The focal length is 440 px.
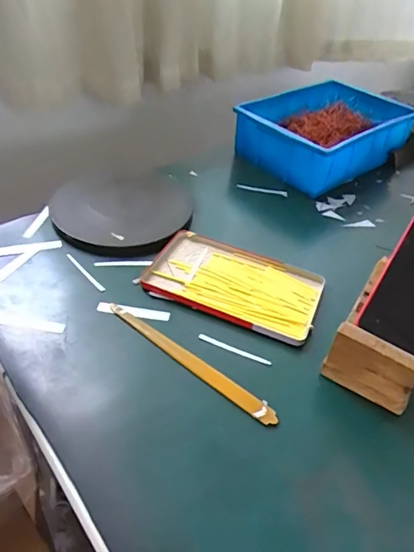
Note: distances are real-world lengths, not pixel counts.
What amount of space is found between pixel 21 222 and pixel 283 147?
393 millimetres

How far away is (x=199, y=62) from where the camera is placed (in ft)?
3.588

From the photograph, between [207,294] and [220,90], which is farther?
[220,90]

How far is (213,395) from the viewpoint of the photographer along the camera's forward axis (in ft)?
1.355

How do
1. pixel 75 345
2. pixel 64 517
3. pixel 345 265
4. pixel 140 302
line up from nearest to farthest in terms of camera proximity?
pixel 75 345
pixel 140 302
pixel 345 265
pixel 64 517

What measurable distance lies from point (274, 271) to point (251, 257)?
0.125 ft

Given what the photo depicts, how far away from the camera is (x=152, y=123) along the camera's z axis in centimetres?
109.8

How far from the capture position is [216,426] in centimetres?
39.5

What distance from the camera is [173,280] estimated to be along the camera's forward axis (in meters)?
0.518

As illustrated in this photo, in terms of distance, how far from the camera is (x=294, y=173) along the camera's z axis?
69.0 cm

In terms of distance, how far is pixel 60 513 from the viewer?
3.163 feet

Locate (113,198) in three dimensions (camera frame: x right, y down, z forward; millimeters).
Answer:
(-129, -107, 599)

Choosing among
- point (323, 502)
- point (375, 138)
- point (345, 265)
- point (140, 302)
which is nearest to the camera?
point (323, 502)

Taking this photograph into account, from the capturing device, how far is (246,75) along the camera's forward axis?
4.016 feet

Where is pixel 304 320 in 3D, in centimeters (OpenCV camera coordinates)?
(10.9, 4.9, 48.6)

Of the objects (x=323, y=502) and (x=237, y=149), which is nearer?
(x=323, y=502)

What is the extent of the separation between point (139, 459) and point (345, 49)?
1218 mm

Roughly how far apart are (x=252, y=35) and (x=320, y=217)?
71.8 cm

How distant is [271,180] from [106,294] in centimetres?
36.3

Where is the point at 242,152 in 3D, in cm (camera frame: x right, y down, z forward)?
(6.0, -20.7, 72.8)

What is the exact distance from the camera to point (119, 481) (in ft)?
1.196

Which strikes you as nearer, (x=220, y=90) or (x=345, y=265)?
(x=345, y=265)

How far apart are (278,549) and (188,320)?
22.7 cm
